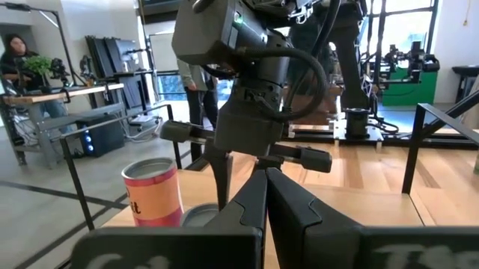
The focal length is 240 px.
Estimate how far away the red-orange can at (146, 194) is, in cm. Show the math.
True size ~ 6.0 cm
Edges: (128, 197), (179, 189)
Apparent size = sqrt((179 - 128)**2 + (197 - 189)**2) = 52 px
Distance from the camera = focal length * true size / apparent size = 240 * 6.0 / 52 = 27.7 cm
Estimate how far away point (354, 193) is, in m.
0.366
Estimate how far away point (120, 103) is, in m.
3.355
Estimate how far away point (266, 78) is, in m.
0.238
